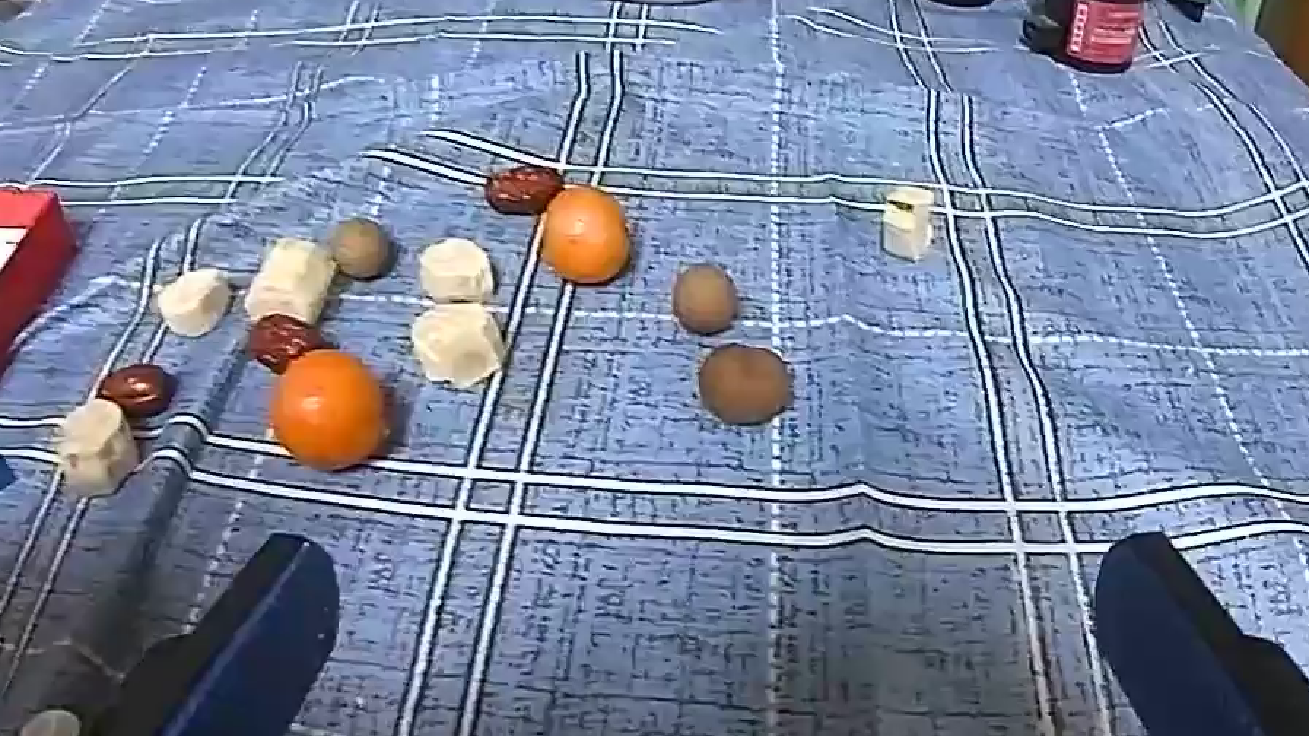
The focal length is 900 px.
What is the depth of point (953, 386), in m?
0.258
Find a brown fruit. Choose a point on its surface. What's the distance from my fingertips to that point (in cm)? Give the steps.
Where the fingertips would meet: pixel (721, 536), depth ≈ 12.9 cm
Brown fruit: pixel (743, 383), depth ≈ 24.1 cm
Forward = object depth − fingertip depth = 24.1 − 12.9 = 11.2 cm
Right of the fingertips ≈ 0.7 cm
Down from the fingertips ≈ -1.1 cm
Distance = √(forward² + right² + down²) = √(11.2² + 0.7² + (-1.1)²) = 11.3 cm
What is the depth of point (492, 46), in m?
0.417
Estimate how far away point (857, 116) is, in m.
0.366
